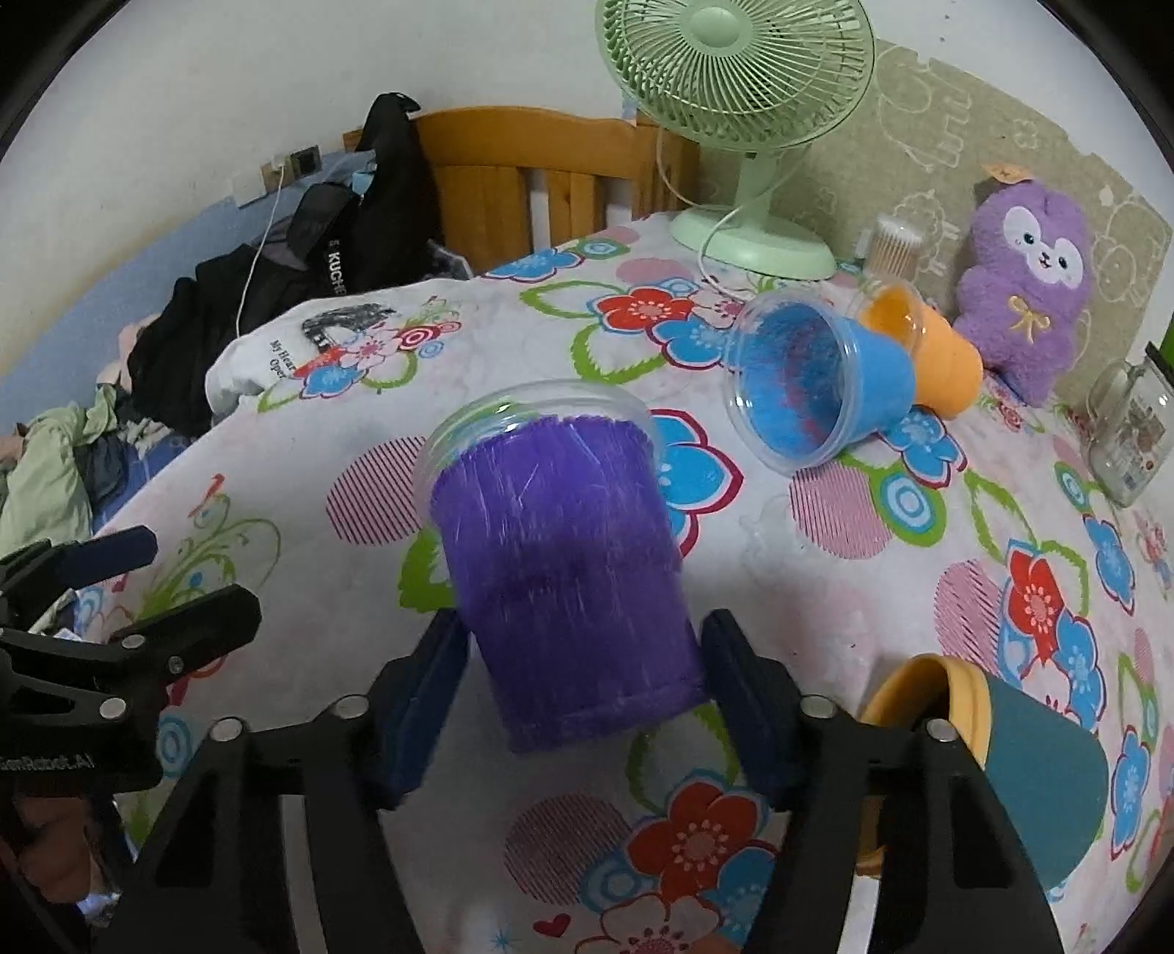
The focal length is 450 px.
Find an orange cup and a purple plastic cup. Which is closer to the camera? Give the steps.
Orange cup: pixel (947, 365), depth ≈ 18.2 cm
Purple plastic cup: pixel (536, 485), depth ≈ 10.2 cm
Compare the depths: 10.2 < 18.2
Answer: purple plastic cup
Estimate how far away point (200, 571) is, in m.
0.15
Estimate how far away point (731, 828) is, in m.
0.10
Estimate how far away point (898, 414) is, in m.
0.18
